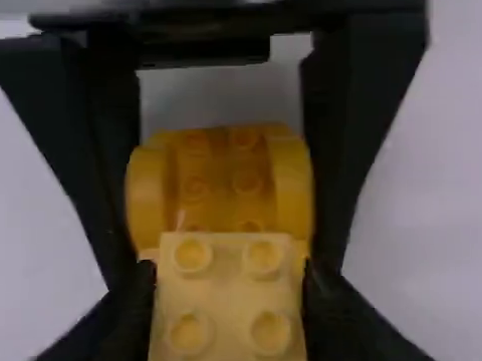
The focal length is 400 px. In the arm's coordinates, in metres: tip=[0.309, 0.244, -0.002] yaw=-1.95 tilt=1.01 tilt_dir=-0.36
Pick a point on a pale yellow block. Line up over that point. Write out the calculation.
Pale yellow block: at (227, 292)
Where the gripper would land: (234, 280)
Error right in the image ~ -0.002 m
Error up in the image ~ -0.004 m
Image right, in the arm's axes = (cos(yaw), sin(yaw)) = (cos(-1.95), sin(-1.95)) = (-0.370, -0.929)
Image up, in the arm's axes = (-sin(yaw), cos(yaw)) = (0.929, -0.370)
Move = error right * image right + error up * image up = -0.002 * (-0.370, -0.929) + (-0.004) * (0.929, -0.370) = (-0.003, 0.003) m
Target = tip + move = (0.309, 0.244) + (-0.003, 0.003) = (0.306, 0.247) m
Length of the move = sqrt((-0.003)**2 + 0.003**2) = 0.004 m
Lined up before the move (within 0.02 m)? 0.004 < 0.02, so yes
